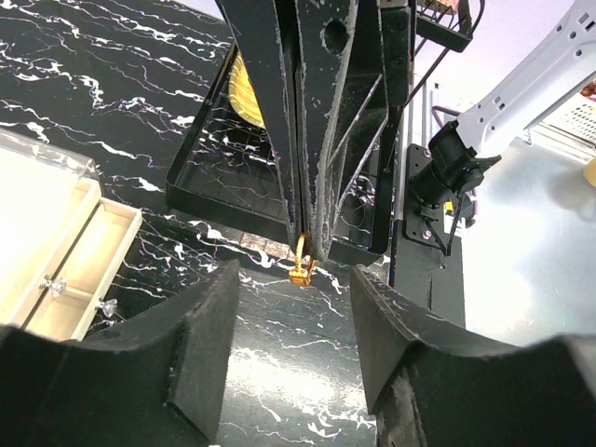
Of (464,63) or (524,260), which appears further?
(464,63)

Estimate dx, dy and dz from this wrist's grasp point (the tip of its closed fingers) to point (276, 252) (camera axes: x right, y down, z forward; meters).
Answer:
(-0.029, 0.016, 0.342)

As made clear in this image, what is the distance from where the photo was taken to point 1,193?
0.372 m

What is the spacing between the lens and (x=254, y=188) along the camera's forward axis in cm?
52.8

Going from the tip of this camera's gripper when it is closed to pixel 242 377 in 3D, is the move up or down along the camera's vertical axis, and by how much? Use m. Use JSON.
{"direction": "down", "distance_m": 0.151}

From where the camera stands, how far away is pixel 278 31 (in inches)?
4.54

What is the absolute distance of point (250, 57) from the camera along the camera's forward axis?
122 mm

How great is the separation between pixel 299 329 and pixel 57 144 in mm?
392

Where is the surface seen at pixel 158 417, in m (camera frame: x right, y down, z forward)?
(-0.026, 0.036, 0.068)

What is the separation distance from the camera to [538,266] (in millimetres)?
629

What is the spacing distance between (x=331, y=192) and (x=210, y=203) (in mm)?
294

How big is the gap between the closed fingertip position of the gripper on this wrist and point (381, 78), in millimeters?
88

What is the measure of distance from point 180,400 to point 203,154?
1.597 feet

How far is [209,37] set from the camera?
0.641m

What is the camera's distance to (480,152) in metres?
0.466

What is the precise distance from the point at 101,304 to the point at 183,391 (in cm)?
35.5

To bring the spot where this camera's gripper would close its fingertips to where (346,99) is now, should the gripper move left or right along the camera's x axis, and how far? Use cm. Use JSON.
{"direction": "right", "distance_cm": 2.1}

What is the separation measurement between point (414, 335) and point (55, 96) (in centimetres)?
59.1

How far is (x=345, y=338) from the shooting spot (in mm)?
467

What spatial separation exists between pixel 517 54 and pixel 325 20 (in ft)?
2.671

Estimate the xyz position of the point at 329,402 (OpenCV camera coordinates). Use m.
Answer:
(0.035, 0.207, 0.425)

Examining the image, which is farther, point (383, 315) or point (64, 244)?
point (64, 244)

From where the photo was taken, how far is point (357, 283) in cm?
13.0

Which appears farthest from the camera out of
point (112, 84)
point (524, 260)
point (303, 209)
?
point (524, 260)

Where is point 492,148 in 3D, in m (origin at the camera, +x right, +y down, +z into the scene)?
(0.247, -0.101, 0.463)

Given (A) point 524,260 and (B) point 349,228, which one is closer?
(B) point 349,228

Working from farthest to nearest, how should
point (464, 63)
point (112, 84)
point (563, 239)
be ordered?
point (464, 63) → point (563, 239) → point (112, 84)
